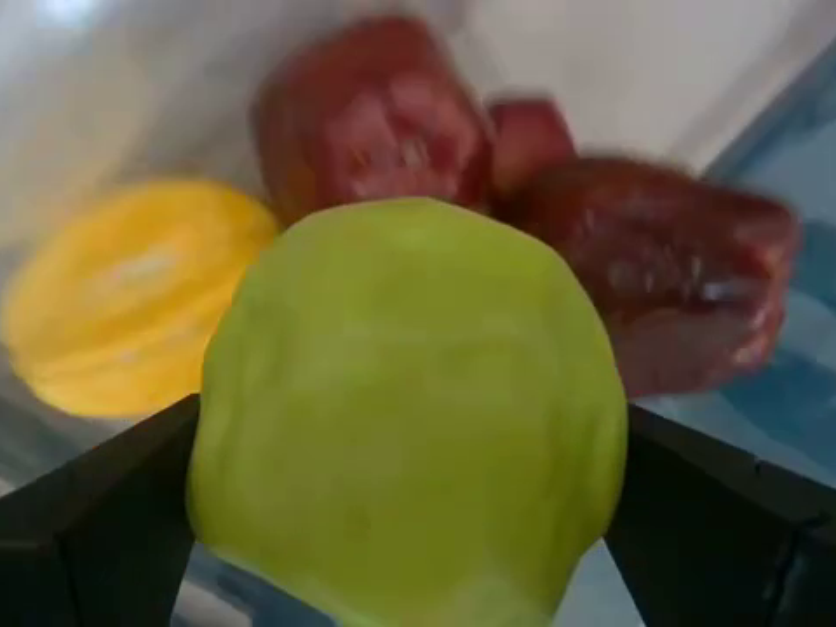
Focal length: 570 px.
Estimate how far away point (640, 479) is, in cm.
8.4
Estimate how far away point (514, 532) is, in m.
0.075
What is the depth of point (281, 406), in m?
0.078
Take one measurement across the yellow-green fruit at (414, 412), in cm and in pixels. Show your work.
Physical size ~ 6.4 cm
Edges: (201, 412), (627, 412)
Size in pixels = 627 - 201 = 426 px
